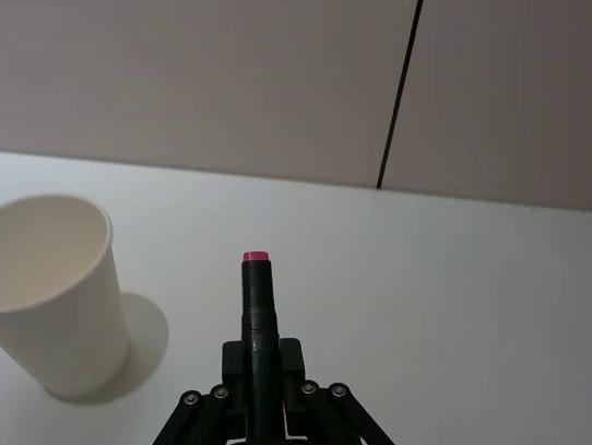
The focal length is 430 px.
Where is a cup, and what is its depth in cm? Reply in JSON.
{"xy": [28, 269], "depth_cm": 30.1}
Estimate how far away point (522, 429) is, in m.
0.315
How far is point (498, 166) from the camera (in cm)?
47.6
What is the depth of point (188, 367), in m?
0.330
